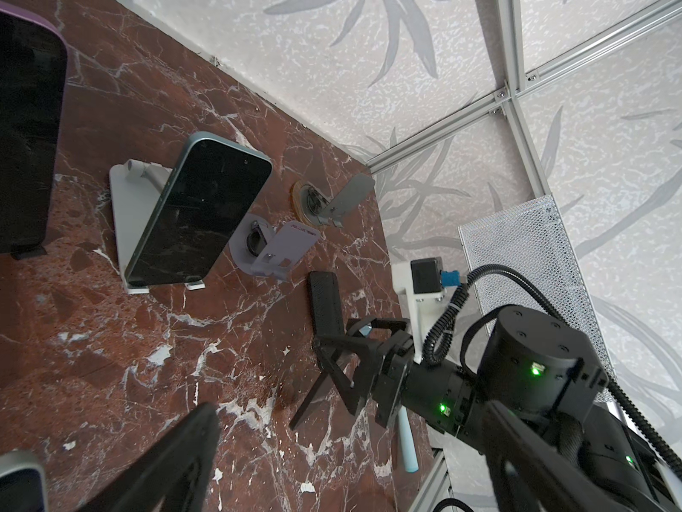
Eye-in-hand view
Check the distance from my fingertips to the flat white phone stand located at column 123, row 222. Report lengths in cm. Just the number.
28.1
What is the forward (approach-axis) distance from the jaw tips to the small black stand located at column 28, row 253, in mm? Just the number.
119
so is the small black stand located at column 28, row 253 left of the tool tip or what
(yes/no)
yes
